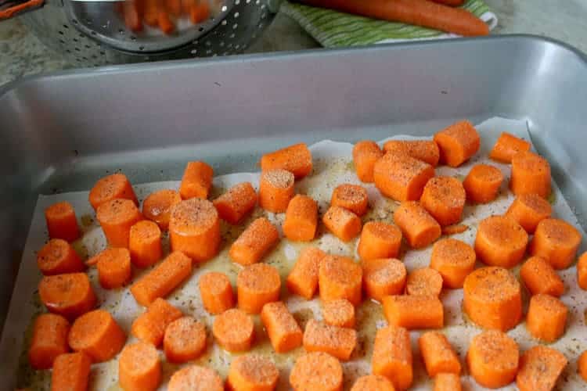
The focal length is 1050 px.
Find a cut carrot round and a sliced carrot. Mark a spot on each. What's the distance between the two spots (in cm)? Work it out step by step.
Cut carrot round: at (195, 229), depth ≈ 54.6 cm
Sliced carrot: at (492, 298), depth ≈ 51.6 cm
Difference across the image ≈ 15.2 cm
Depth difference = 54.6 − 51.6 = 3.0 cm
Straight-line distance = √(difference across the image² + depth difference²) = √(15.2² + 3.0²) = 15.5 cm
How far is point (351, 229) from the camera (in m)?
0.56
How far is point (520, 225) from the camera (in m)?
0.56
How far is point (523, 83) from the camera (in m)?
0.63
